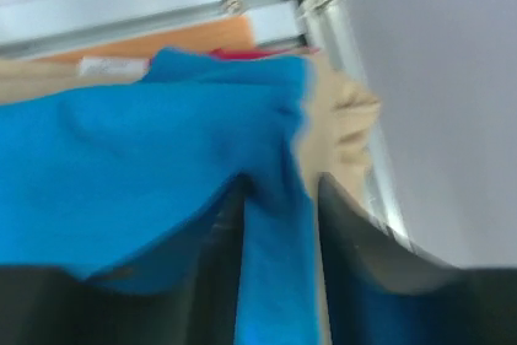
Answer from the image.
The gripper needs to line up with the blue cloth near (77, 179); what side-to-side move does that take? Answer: 7.8 centimeters left.
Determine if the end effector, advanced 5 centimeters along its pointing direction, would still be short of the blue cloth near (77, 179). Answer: Nope.
